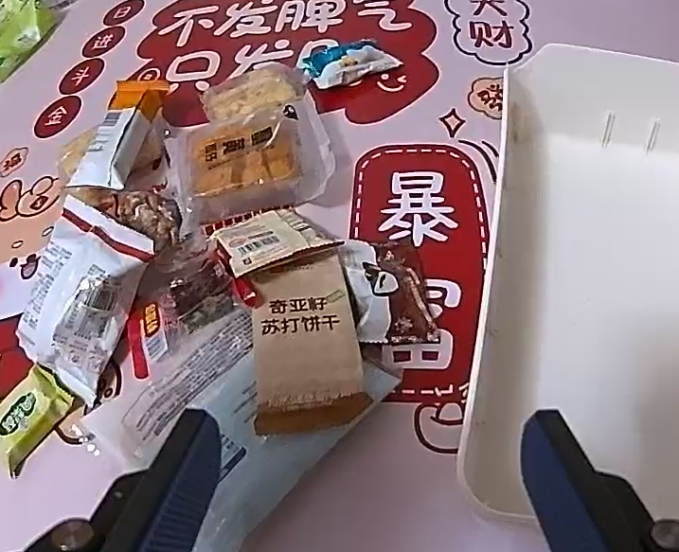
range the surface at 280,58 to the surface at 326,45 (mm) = 45
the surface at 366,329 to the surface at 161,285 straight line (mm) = 140
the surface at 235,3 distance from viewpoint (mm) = 601
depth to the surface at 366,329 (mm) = 336
